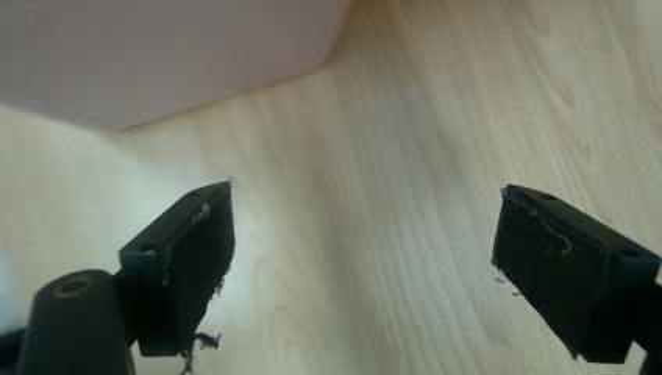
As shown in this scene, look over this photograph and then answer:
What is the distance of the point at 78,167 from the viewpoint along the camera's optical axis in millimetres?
182

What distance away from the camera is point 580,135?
0.735 ft

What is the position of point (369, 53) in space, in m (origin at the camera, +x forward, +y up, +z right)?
(0.205, 0.081, 0.024)

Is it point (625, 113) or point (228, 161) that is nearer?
point (228, 161)

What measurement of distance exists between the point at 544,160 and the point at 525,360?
0.13m

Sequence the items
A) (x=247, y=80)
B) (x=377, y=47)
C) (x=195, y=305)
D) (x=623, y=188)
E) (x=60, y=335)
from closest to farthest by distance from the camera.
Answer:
1. (x=60, y=335)
2. (x=195, y=305)
3. (x=247, y=80)
4. (x=377, y=47)
5. (x=623, y=188)

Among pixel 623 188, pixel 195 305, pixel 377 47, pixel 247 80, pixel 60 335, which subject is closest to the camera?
pixel 60 335

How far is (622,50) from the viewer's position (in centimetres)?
22.9

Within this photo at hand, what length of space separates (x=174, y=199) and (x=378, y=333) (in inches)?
5.60

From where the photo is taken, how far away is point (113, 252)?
7.20 inches

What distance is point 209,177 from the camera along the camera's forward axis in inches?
7.52

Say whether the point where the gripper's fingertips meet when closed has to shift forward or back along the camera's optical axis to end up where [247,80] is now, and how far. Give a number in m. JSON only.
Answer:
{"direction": "forward", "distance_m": 0.061}

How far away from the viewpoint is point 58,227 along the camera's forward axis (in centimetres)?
17.9

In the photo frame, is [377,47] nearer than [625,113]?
Yes

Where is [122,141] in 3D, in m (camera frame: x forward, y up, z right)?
(0.185, 0.025, -0.114)

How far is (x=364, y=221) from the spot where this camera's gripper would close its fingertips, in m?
0.09

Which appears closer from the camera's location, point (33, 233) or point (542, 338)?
point (33, 233)

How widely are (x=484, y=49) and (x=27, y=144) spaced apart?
0.885 ft

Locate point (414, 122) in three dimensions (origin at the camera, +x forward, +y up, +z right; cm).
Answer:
(20.8, 4.0, 5.2)

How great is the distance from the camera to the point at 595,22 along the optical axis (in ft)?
0.74

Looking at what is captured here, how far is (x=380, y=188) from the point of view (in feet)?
0.67

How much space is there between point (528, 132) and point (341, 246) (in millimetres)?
142

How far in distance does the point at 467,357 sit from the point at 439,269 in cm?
5.9

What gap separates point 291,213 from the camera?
0.646 feet

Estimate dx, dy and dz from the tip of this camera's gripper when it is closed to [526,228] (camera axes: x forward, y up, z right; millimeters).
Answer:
(-30, -4, 39)

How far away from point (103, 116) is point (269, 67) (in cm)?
7.9

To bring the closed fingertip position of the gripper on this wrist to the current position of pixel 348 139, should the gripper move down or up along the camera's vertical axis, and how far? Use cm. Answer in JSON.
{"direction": "up", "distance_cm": 3.5}
